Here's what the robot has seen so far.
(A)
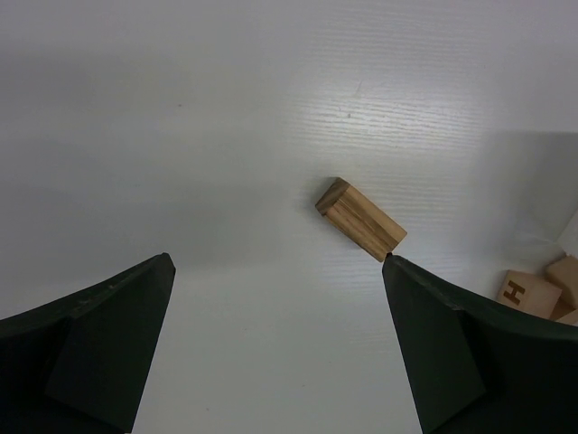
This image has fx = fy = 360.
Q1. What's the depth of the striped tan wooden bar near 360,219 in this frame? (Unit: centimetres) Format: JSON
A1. {"result_cm": 24.7}

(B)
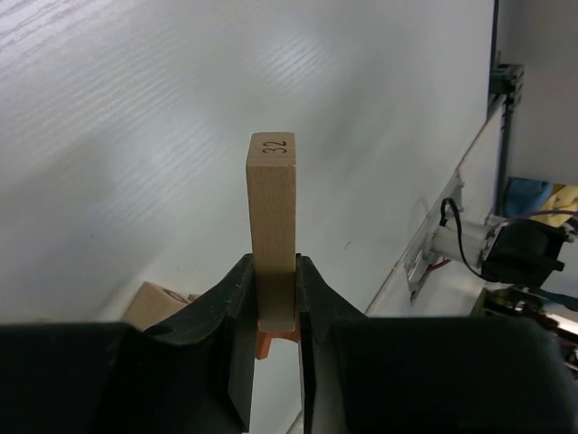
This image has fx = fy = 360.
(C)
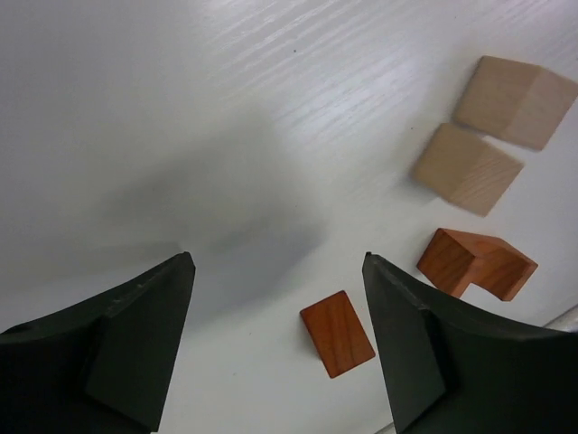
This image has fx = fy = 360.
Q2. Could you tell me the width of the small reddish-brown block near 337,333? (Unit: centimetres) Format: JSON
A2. {"result_cm": 3.0}

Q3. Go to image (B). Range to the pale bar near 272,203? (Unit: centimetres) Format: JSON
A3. {"result_cm": 10.8}

